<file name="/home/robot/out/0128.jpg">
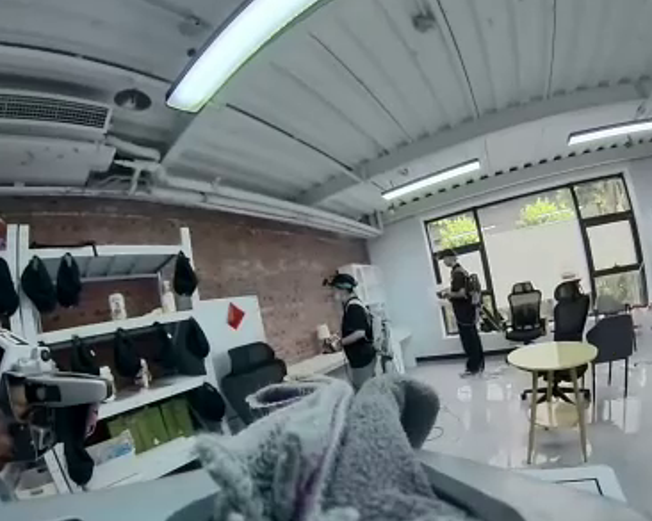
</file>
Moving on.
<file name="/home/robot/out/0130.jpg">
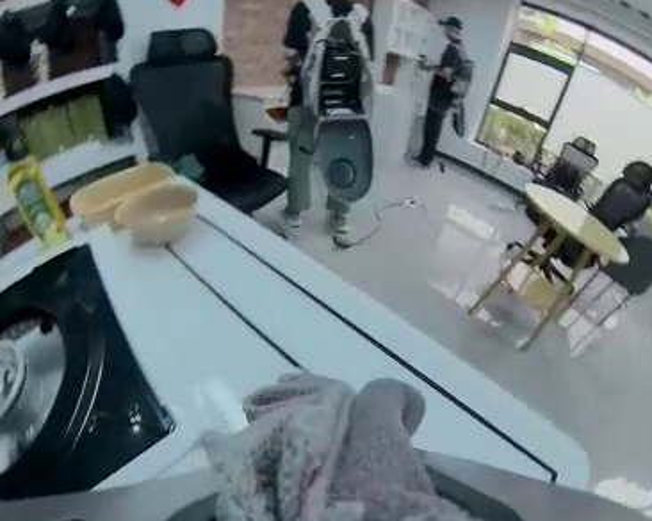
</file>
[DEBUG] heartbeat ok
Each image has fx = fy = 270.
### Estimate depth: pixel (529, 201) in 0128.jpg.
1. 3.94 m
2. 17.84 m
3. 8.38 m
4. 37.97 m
1

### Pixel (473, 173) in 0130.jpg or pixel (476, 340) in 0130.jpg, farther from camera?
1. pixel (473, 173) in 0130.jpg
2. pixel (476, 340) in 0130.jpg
1

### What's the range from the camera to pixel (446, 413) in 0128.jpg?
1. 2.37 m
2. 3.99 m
1

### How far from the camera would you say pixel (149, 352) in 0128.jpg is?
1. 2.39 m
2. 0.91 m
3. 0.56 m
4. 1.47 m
4

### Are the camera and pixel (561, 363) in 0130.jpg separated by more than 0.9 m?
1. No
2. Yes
2

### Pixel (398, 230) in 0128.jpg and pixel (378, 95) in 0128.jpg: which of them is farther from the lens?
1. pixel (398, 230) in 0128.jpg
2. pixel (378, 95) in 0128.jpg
1

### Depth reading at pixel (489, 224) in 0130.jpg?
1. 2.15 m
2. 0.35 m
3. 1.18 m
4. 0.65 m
1

